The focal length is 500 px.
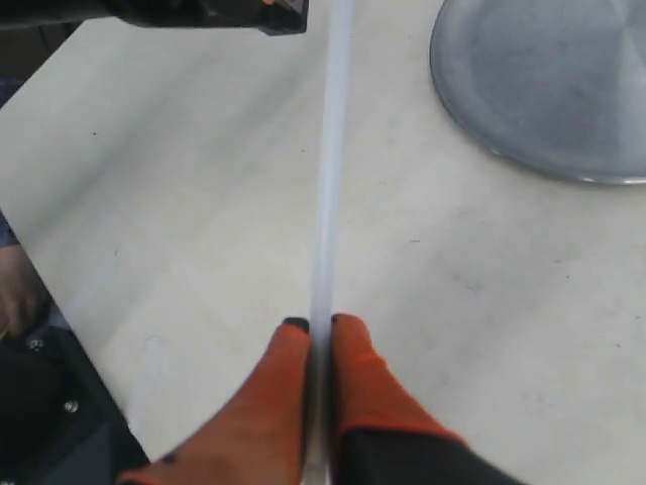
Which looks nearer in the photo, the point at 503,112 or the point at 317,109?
the point at 503,112

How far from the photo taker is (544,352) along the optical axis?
0.897 ft

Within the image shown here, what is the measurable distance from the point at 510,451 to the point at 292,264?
18.2 centimetres

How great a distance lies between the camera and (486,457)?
263 millimetres

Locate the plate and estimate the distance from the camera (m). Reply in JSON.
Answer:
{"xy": [546, 80], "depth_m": 0.348}

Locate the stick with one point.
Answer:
(331,151)

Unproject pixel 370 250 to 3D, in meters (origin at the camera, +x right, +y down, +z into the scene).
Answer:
(0.034, 0.020, 0.345)

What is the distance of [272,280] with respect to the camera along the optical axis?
0.37 m

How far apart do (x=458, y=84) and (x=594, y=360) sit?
0.21 meters

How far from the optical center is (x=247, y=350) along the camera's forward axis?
0.35 metres

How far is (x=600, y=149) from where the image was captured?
309 mm

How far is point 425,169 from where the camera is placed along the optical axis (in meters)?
0.36

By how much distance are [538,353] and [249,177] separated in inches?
10.16

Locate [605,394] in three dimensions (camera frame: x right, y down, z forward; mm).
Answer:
(143, 87, 254)

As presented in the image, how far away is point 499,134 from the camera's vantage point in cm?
33.8

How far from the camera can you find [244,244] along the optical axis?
1.291 feet

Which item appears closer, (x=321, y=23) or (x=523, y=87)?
(x=523, y=87)

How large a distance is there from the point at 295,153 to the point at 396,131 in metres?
0.09

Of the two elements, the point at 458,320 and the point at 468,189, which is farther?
the point at 468,189
